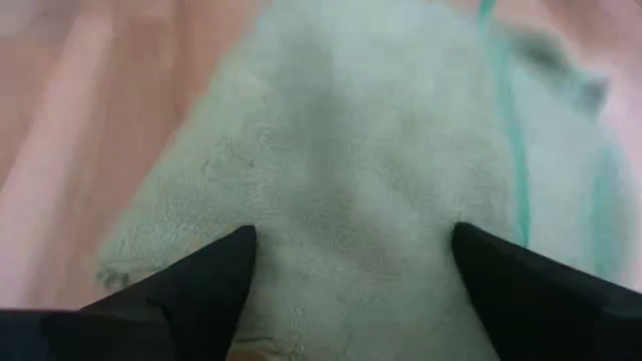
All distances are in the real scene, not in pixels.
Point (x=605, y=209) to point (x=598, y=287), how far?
8.5 centimeters.

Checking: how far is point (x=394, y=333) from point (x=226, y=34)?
14.7 centimeters.

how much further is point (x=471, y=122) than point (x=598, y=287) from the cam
7.7 centimeters.

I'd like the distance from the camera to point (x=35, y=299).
8.8 centimeters.

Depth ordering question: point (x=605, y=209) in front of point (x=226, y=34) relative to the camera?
Yes.

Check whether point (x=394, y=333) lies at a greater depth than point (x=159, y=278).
Yes.

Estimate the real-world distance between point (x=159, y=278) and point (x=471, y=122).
13.2 centimeters.

